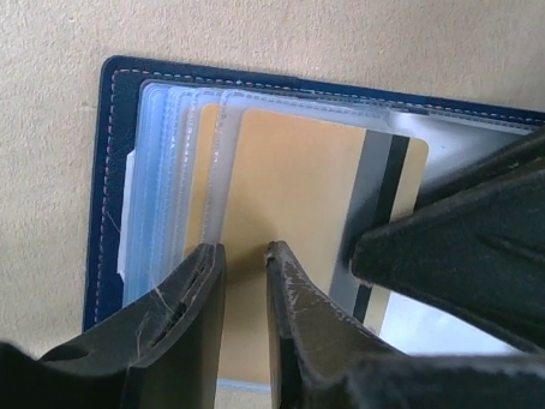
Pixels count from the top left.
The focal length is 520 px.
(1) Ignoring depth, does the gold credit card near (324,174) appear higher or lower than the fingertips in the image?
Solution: Higher.
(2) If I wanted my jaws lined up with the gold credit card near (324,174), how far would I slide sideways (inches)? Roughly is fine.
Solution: 1 in right.
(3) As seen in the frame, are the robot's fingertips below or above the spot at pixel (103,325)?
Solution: Above.
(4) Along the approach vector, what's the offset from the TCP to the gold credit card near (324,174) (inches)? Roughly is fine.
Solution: 1 in.
